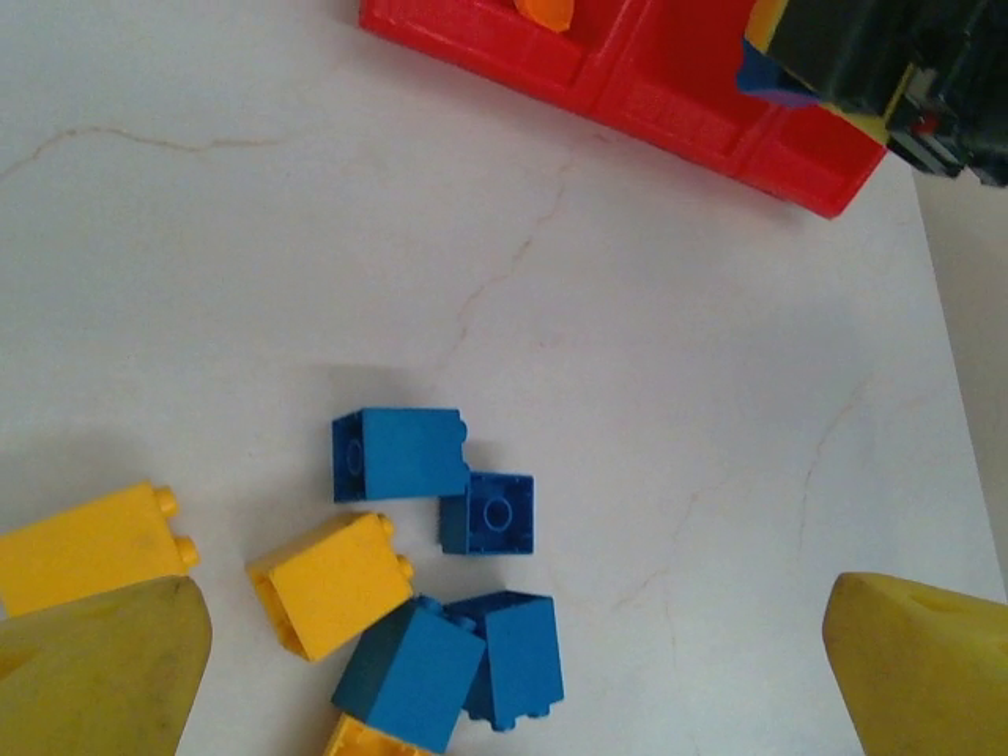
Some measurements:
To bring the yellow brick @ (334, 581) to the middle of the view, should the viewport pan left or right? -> left
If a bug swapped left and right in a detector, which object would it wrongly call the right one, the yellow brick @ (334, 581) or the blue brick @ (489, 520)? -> the yellow brick
